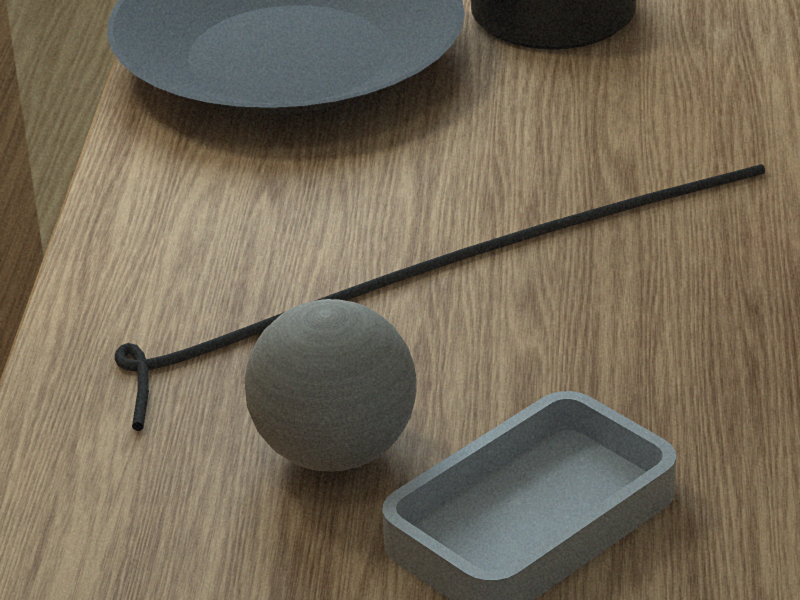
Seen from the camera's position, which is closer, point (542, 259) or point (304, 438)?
point (304, 438)

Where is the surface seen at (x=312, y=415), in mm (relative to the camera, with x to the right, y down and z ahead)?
(-33, 43, 884)

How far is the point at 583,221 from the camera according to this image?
1061 millimetres

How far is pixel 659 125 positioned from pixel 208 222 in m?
0.224

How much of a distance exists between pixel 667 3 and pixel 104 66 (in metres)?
1.705

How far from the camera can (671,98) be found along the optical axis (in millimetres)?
1151

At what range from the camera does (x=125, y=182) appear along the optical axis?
3.627 feet

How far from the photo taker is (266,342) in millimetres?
900

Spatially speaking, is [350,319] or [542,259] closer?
[350,319]

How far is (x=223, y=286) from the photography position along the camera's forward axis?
103.2cm

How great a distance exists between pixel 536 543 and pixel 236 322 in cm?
19.4

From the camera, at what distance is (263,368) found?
894 mm

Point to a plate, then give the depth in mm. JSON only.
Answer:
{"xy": [280, 47], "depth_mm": 1198}

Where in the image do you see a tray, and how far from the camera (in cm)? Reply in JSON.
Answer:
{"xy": [529, 500], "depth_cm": 90.2}

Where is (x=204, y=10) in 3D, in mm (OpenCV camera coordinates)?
(-101, -150, 1225)

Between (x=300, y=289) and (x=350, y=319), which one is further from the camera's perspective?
(x=300, y=289)

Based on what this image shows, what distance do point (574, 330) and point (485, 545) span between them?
145mm

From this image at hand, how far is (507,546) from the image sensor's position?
0.881 metres

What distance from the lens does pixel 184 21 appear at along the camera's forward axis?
1.215 metres
